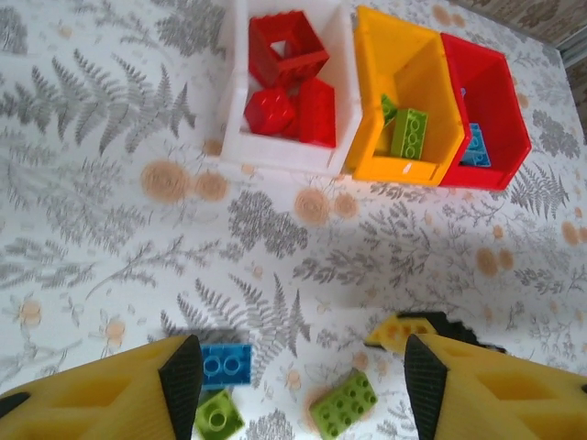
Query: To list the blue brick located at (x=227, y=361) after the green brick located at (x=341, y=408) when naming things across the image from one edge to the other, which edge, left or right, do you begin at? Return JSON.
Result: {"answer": "right"}
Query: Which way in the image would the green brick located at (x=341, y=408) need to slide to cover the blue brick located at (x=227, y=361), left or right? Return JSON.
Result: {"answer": "left"}
